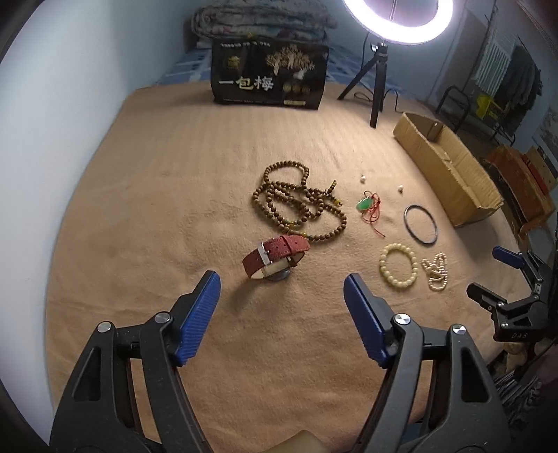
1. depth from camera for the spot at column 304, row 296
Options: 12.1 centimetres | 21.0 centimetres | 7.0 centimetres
21.0 centimetres
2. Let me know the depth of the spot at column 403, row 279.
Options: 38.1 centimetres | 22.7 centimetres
22.7 centimetres
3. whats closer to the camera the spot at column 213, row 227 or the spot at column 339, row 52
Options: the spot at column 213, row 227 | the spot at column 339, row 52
the spot at column 213, row 227
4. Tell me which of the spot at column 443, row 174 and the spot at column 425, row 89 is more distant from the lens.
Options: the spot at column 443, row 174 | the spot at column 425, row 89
the spot at column 425, row 89
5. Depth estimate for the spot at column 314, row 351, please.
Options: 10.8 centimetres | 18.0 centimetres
18.0 centimetres
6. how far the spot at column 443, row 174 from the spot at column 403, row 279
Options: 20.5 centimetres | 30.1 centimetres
20.5 centimetres
